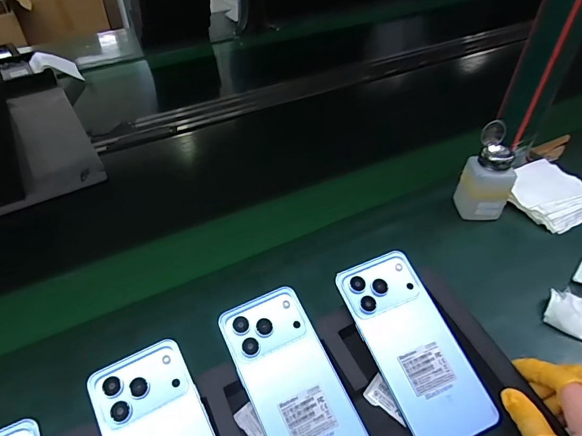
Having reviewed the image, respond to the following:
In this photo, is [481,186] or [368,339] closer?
[368,339]

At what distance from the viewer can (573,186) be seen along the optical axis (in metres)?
0.610

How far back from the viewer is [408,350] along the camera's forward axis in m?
0.360

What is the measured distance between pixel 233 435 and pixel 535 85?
0.558 meters

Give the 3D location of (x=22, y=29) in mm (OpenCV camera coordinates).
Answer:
(-1174, -824, 1617)

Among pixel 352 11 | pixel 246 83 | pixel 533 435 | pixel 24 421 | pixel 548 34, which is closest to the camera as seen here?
pixel 24 421

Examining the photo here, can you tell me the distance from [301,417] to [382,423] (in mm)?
71

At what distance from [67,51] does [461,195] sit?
2062 millimetres

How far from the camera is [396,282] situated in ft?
1.258

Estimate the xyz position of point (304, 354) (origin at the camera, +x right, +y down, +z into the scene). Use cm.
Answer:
(1.1, 11.9, 34.6)

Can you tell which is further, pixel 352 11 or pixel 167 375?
pixel 352 11

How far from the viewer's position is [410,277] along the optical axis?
387 millimetres

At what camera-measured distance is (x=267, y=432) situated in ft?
1.032

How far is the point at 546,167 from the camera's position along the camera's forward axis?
0.653m

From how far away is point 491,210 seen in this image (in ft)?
1.836

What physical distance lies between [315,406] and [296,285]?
0.553 feet

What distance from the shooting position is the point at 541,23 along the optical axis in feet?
1.681

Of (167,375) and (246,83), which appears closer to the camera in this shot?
(167,375)

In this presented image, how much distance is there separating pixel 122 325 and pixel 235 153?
0.516 metres

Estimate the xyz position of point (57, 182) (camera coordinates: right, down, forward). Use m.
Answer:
(-0.404, -0.062, 0.646)

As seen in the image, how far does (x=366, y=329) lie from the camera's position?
1.188 feet

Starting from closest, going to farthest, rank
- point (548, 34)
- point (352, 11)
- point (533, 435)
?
point (533, 435)
point (548, 34)
point (352, 11)
